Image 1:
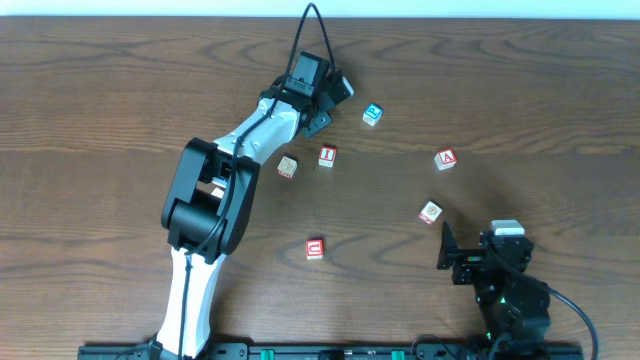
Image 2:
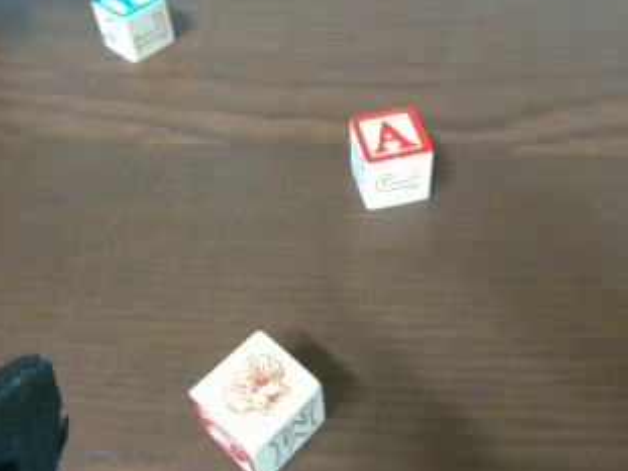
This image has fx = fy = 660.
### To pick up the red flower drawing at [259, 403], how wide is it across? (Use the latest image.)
1.9 centimeters.

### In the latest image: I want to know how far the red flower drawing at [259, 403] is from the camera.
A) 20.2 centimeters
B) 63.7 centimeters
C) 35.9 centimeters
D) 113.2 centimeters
A) 20.2 centimeters

